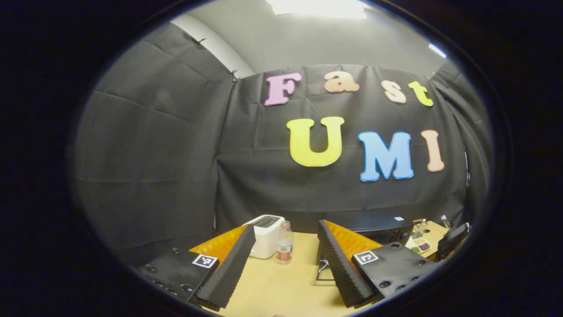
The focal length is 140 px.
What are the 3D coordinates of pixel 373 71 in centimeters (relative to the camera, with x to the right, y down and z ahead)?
(79.8, -88.3, 77.5)

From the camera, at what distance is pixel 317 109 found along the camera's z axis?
86.0 cm

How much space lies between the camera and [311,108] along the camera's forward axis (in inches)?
34.64

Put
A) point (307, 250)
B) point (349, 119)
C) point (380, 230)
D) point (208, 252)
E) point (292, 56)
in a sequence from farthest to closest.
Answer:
point (292, 56) > point (349, 119) > point (307, 250) > point (380, 230) > point (208, 252)

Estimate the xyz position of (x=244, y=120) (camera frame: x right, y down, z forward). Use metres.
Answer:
(-0.280, -0.349, 1.006)

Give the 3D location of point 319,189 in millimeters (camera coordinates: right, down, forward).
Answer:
(206, 178, 738)

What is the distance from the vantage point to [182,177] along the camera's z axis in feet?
2.172

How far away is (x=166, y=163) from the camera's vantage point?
0.573 m

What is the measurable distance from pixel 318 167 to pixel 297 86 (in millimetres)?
754

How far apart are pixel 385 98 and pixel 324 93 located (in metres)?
0.465

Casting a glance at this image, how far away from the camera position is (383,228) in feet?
1.041

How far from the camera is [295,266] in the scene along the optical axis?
392 millimetres

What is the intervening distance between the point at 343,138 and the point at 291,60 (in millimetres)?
2574

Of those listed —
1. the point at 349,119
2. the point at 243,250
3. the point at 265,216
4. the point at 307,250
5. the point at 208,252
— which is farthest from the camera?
the point at 349,119

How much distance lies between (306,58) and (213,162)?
8.909 feet

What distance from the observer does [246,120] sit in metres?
1.003

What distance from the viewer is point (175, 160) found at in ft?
2.080

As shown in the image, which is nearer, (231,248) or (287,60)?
(231,248)

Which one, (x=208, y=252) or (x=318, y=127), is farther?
(x=318, y=127)

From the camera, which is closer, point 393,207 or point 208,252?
point 208,252

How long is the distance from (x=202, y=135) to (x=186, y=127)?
0.134 metres

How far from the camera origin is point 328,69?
0.932m

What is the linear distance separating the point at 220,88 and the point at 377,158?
1.364 m
